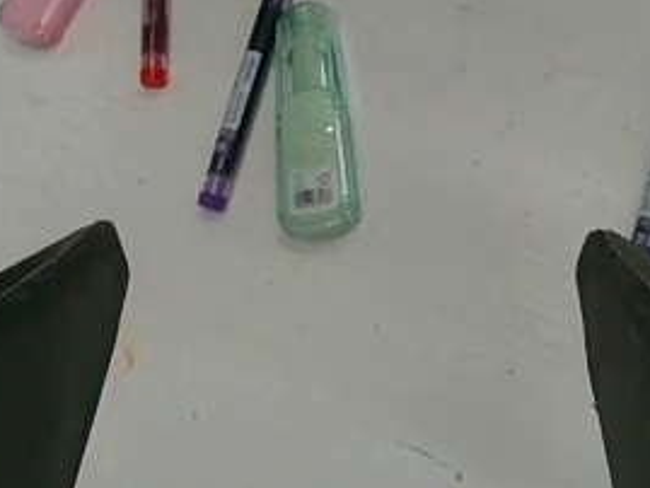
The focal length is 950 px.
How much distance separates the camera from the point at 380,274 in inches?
12.36

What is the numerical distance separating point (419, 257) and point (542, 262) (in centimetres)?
4.0

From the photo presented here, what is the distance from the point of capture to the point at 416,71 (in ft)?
1.07

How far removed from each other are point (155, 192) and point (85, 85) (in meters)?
0.06

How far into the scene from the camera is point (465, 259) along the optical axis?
0.31 m

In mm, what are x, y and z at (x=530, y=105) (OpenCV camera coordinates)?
(69, -46, 309)

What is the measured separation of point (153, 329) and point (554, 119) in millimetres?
154

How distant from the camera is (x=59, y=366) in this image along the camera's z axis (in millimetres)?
126

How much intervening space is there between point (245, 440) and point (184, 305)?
51 millimetres

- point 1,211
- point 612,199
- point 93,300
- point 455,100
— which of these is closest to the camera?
point 93,300

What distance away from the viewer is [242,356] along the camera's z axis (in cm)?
32.4

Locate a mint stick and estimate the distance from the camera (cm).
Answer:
[312,124], 32.0 cm

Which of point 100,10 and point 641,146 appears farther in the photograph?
point 100,10

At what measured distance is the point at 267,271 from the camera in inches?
12.88

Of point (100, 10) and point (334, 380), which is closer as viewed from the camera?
point (334, 380)

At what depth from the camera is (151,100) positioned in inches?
14.07

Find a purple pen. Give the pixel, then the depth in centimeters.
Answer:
(271, 22), 34.3 centimeters

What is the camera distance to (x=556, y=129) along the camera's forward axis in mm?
305

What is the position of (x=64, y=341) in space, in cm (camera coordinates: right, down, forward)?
(-3.4, 1.2, 12.7)
